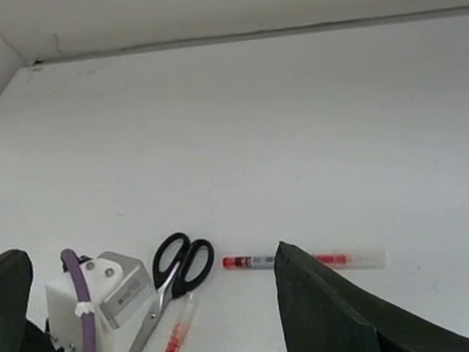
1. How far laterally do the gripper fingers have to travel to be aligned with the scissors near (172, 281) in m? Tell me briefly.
Best guess: 0.008 m to the right.
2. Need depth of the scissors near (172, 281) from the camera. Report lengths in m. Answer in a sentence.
It's 0.496 m away.
